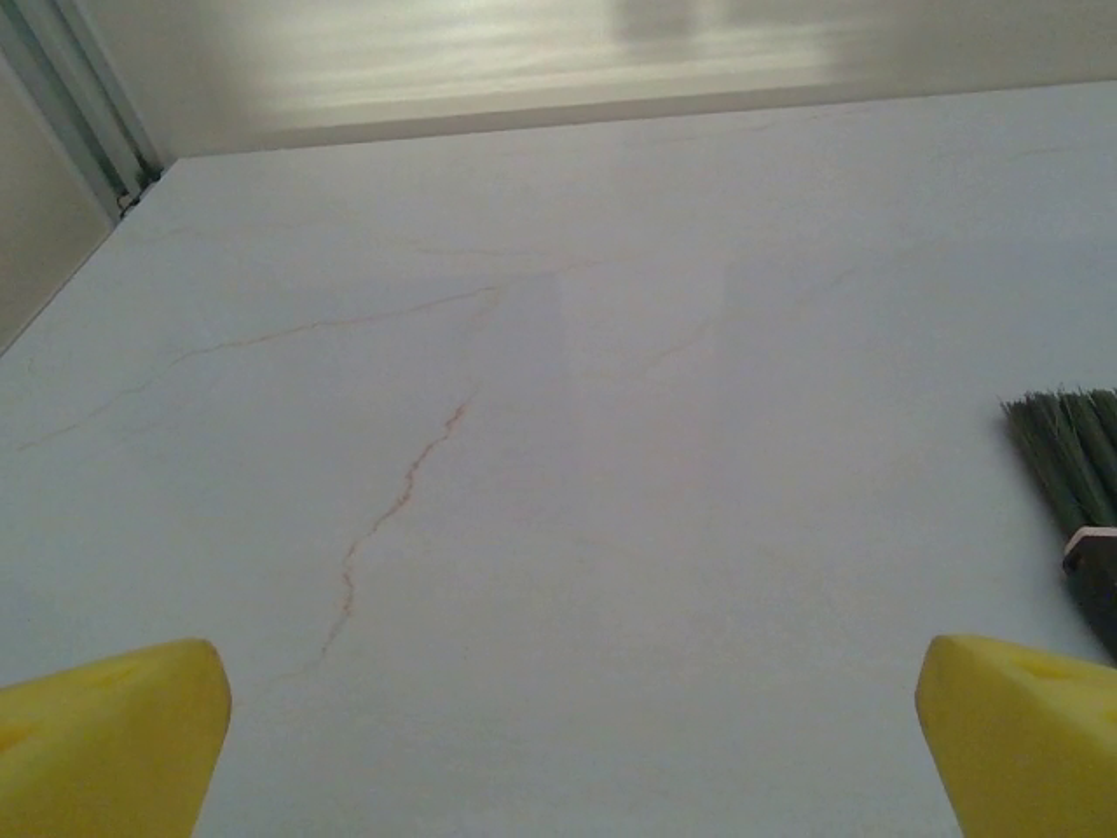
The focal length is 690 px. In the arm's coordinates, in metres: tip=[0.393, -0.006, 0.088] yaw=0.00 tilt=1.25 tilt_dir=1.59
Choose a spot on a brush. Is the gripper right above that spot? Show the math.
Brush: pixel (1065, 432)
Spot straight below the gripper: (598, 831)
Gap right in the picture ≈ 0.142 m
Gap up in the picture ≈ 0.098 m
Picture right, in the arm's axes = (cos(yaw), sin(yaw)) = (cos(0.00), sin(0.00)) = (1.000, 0.000)
Picture up, in the arm's axes = (-sin(yaw), cos(yaw)) = (0.000, 1.000)
Move = gap right × picture right + gap up × picture up = 0.142 × (1.000, 0.000) + 0.098 × (0.000, 1.000) = (0.142, 0.098) m
Goal = tip + move = (0.393, -0.006) + (0.142, 0.098) = (0.535, 0.092) m
Length of the move = √(0.142² + 0.098²) = 0.173 m
Lined up (within 0.02 m)? 0.173 ≥ 0.02, so no
